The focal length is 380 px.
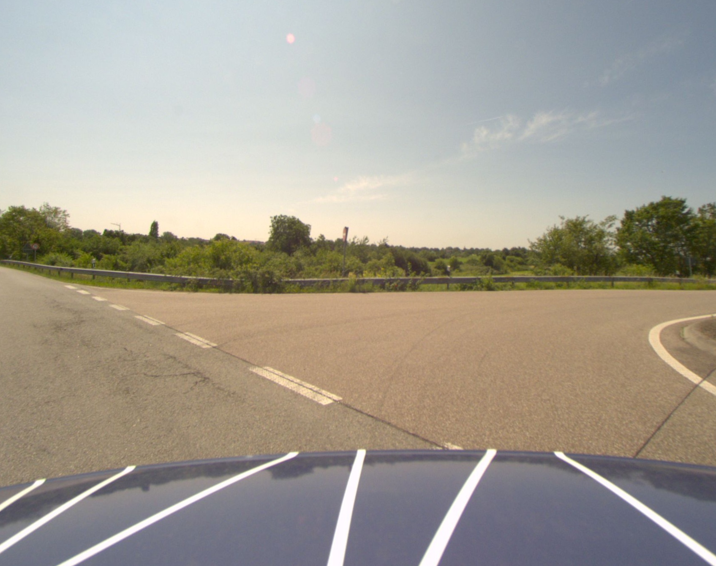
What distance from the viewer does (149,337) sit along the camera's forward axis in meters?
7.86

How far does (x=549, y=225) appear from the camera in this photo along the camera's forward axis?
1240 inches

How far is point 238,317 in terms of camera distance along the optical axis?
10126 mm

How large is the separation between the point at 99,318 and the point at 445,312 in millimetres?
9297

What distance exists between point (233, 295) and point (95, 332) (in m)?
7.01

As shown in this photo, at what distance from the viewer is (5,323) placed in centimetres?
950

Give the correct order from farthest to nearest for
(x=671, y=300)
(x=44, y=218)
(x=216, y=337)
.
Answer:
(x=44, y=218) > (x=671, y=300) > (x=216, y=337)

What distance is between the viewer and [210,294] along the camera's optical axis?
51.1 feet

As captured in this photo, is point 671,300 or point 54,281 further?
point 54,281

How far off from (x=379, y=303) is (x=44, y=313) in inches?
383

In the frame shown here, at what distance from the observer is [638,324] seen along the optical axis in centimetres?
941

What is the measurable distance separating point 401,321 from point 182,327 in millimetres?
5153

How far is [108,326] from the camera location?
9.01 meters

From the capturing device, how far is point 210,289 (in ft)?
52.8

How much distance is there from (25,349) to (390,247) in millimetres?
72934

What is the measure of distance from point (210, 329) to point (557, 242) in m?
28.2

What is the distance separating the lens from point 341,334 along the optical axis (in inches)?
318

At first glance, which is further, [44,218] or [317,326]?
[44,218]

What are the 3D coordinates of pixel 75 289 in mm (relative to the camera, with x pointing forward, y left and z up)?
(17930, 12985, -247)

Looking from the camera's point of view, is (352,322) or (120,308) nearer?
(352,322)

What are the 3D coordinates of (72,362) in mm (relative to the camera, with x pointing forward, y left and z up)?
(6130, 4436, -1210)

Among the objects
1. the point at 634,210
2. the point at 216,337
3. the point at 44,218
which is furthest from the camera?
the point at 44,218

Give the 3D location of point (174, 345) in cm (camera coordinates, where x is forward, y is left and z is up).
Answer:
(716, 335, -112)
